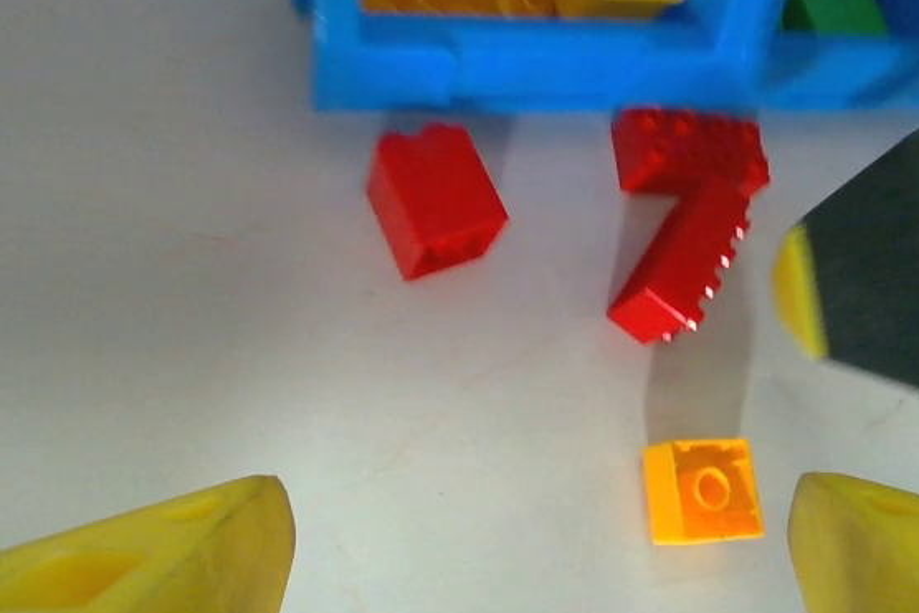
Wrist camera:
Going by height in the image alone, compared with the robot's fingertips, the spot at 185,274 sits higher.
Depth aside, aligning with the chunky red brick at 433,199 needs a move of 3.3 cm to the left and 0.2 cm up.
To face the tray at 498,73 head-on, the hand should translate 1.4 cm to the left and 3.4 cm up.
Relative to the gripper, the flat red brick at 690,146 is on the right.
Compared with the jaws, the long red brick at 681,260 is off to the right.
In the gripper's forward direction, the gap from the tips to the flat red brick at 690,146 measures 19.2 cm.
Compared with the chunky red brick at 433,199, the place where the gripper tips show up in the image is lower.
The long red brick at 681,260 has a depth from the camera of 22.9 cm.
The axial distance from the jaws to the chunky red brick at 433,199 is 12.4 cm.
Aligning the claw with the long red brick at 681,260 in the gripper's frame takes 5.1 cm to the right and 2.5 cm down.
